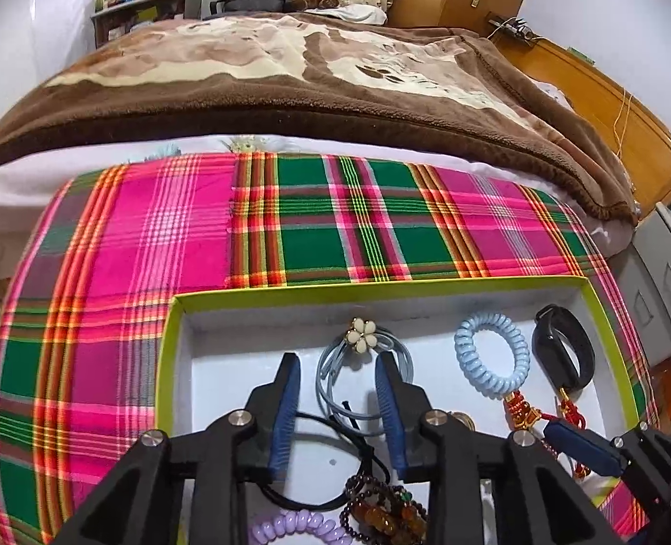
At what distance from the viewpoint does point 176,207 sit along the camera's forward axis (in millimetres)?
177

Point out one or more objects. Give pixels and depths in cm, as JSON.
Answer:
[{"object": "brown blanket", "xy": [292, 88], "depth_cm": 32.8}, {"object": "black elastic", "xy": [312, 496], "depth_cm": 9.9}, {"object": "cream flower", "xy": [364, 335], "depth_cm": 13.5}]

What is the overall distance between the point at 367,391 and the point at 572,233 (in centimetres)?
29.9

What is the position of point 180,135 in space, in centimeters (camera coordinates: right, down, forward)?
(-18.5, -16.6, 29.4)

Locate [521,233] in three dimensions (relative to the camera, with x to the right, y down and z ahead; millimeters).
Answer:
(169, -38, 232)

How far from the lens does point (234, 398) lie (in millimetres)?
120

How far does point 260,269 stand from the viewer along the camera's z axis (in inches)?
6.41

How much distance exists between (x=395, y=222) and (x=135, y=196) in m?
0.190

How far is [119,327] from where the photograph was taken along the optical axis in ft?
0.412

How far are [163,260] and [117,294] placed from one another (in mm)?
35

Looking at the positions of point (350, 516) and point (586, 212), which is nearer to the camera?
point (350, 516)

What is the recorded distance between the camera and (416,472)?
0.063 metres

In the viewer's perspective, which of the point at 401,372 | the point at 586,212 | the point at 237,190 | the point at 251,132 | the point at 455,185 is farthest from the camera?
the point at 586,212

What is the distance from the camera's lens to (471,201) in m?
0.237

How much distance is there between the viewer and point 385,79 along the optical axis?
1.995 ft

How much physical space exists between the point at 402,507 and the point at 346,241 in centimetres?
14.9

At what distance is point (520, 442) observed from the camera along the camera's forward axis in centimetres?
6.0

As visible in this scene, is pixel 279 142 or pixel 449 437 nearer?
pixel 449 437
